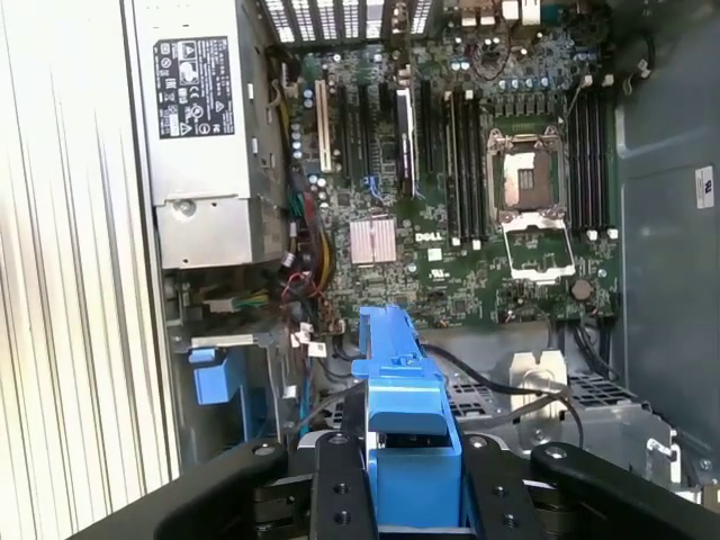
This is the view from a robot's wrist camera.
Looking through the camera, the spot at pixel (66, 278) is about 488 mm away.
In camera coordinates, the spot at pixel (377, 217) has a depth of 449 mm.
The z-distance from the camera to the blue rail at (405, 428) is 111 mm.
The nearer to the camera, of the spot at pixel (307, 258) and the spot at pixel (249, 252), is the spot at pixel (249, 252).
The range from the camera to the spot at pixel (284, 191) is 433 mm.
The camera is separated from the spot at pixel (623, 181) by 440 mm.
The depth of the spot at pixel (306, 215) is 381 mm.
